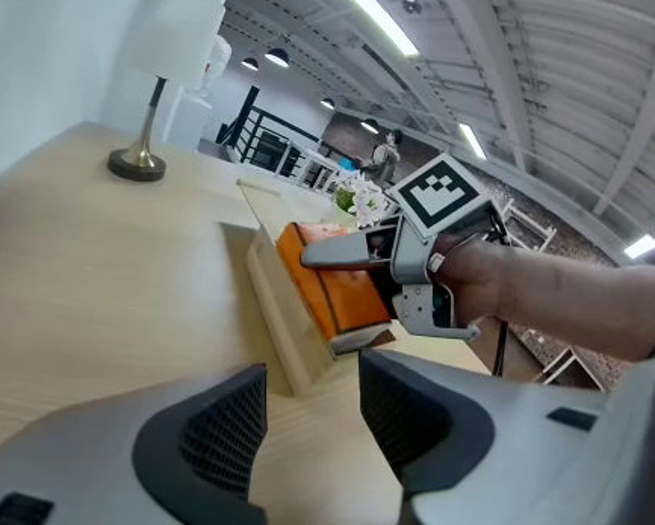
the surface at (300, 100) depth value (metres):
4.88
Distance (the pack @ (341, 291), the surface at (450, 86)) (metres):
4.34
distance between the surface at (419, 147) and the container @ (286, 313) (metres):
5.76
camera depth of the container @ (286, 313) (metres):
0.26
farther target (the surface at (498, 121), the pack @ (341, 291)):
surface at (498, 121)
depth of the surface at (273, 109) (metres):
4.73
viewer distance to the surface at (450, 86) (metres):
2.86
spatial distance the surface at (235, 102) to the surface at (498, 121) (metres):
5.31
